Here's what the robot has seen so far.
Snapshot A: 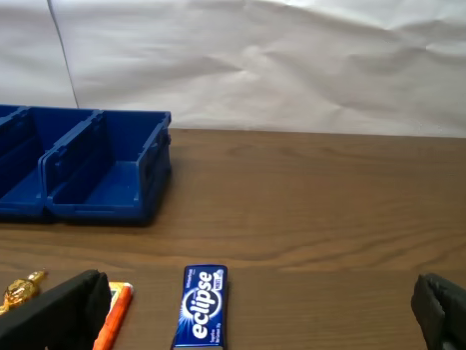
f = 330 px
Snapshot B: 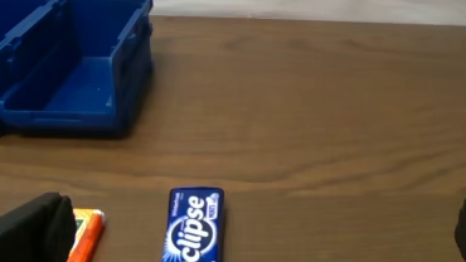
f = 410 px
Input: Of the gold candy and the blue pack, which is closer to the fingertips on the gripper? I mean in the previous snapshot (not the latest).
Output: the blue pack
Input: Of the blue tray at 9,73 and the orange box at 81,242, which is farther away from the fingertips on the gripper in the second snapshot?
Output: the blue tray
